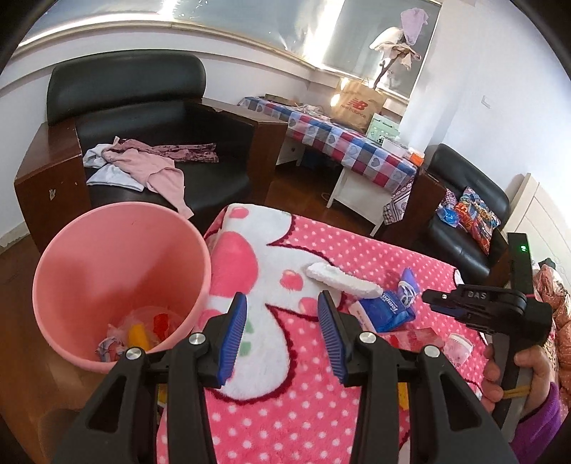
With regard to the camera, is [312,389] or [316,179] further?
[316,179]

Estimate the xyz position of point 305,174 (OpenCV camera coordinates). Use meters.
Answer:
(0.182, -0.576, 1.805)

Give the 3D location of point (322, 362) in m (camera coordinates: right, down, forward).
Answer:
(0.039, 0.125, 0.203)

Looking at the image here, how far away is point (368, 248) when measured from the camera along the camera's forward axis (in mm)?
355

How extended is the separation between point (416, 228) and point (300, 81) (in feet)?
5.565

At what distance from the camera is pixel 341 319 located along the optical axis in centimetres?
9.2

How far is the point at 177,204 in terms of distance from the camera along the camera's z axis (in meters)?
0.547

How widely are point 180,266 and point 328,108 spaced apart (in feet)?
6.708

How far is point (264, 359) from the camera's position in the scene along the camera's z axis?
7.50 inches

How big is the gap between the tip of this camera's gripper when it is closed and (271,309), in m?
0.112

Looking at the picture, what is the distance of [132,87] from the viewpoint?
0.575 metres

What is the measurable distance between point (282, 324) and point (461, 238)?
128.3 cm

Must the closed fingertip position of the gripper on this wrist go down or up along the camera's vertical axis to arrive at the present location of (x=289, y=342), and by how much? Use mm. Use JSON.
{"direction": "down", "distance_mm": 69}

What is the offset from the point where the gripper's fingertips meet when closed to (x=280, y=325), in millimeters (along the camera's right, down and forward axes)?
(-4, 53, 92)

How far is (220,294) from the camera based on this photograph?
21.8cm

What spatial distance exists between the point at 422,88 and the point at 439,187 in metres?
0.966

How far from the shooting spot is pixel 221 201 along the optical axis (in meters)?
0.676

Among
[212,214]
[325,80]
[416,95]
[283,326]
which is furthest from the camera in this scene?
[325,80]

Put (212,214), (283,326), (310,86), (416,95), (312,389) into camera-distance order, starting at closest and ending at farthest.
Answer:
(312,389), (283,326), (212,214), (416,95), (310,86)

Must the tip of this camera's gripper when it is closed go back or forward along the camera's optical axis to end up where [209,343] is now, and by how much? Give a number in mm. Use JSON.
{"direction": "back", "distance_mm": 55}

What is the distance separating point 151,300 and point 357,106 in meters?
1.660

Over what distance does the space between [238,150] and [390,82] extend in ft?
5.292

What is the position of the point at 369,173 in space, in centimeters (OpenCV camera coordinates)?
(49.7, -40.2, 116.6)

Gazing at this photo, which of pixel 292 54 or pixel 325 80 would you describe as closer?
pixel 292 54

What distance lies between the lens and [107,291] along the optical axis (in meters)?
0.260

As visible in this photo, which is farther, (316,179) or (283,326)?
(316,179)

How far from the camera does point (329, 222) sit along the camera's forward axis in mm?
1353
